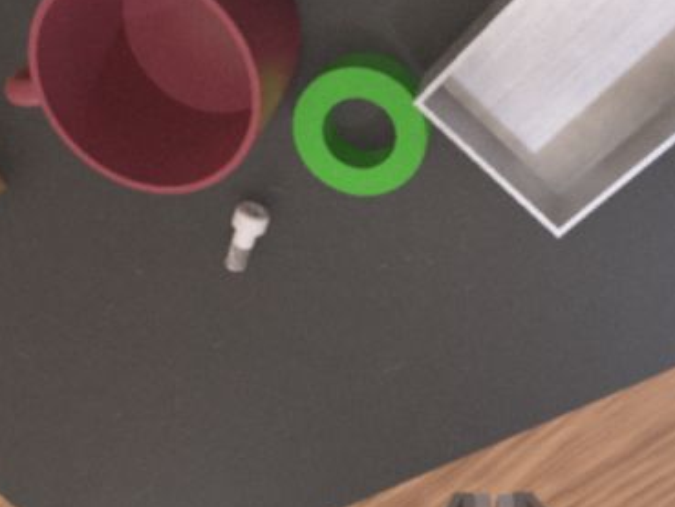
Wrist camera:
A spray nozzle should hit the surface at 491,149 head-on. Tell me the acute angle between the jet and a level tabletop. ~0°
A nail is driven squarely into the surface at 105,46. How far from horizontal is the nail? ~4°
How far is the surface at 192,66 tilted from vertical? ~90°
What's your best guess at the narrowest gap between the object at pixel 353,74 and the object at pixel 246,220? ~4 cm
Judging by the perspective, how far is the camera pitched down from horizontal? ~57°
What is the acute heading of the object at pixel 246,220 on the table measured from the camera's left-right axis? ~70°
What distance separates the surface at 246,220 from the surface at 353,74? ~9 cm
